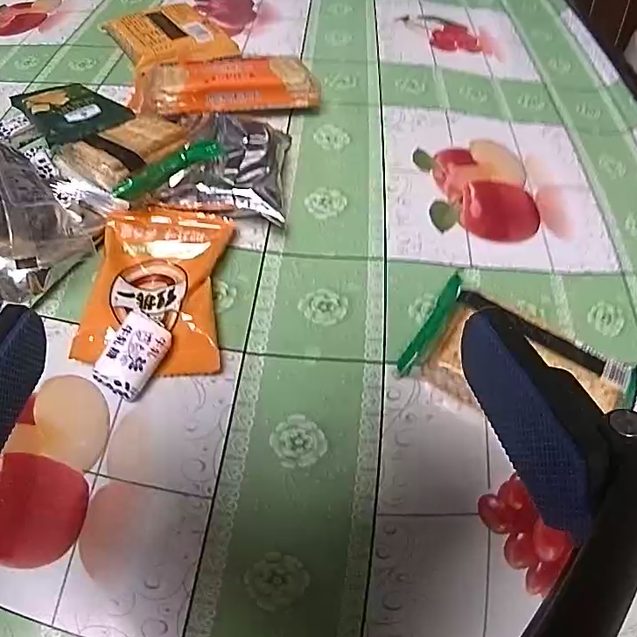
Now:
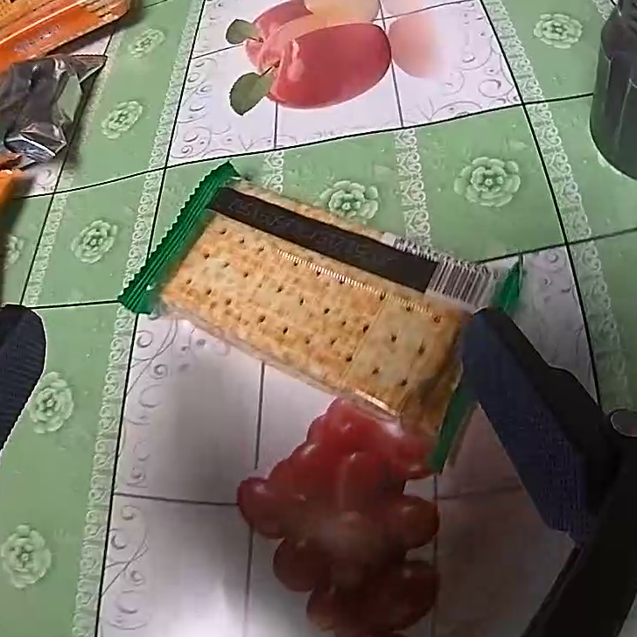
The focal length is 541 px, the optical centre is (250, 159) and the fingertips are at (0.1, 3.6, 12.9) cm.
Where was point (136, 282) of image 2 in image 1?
[407, 348]
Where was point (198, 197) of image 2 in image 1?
[446, 293]
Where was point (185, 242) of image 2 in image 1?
[448, 325]
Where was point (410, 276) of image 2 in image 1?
[593, 367]
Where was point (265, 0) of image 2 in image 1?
[438, 139]
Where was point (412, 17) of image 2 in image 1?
[549, 191]
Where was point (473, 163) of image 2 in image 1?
[597, 304]
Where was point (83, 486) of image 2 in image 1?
[343, 512]
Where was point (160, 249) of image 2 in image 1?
[426, 327]
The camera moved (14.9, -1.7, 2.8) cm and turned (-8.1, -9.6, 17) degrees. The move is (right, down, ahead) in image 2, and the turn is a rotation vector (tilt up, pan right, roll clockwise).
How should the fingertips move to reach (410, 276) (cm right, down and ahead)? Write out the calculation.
Same point in image 1: (593, 367)
Lens distortion: too large to triangulate
Depth by eye ≈ 13.4 cm
Right of the camera ≈ 4.2 cm
Down from the camera ≈ 3.1 cm
Offset = (right, down, depth) - fingertips = (4.2, 3.1, 13.4) - (0.1, 3.6, 12.9) = (4.1, -0.5, 0.5) cm
Would the fingertips close on that exact spot? maybe
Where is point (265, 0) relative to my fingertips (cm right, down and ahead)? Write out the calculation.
Same point in image 1: (438, 139)
Lens distortion: small
Corrected for the turn = (438, 139) rotated by (8.1, 9.6, -17) degrees = (524, -16)
Disparity in x = 524 - 265 = 259 px
Pixels from centre = 524 - 250 = 274 px
Depth = (focal length * move right - pixels from centre * move ahead) / disparity = (541 * 14.9 - 274 * 2.8) / 259 = (8060.9 - 767.2) / 259 = 7293.7 / 259 = 28.2 cm
Right of the camera ≈ 0.8 cm
Down from the camera ≈ -8.5 cm
Offset = (right, down, depth) - fingertips = (0.8, -8.5, 28.2) - (0.1, 3.6, 12.9) = (0.7, -12.1, 15.3) cm
Would the fingertips close on that exact spot? no
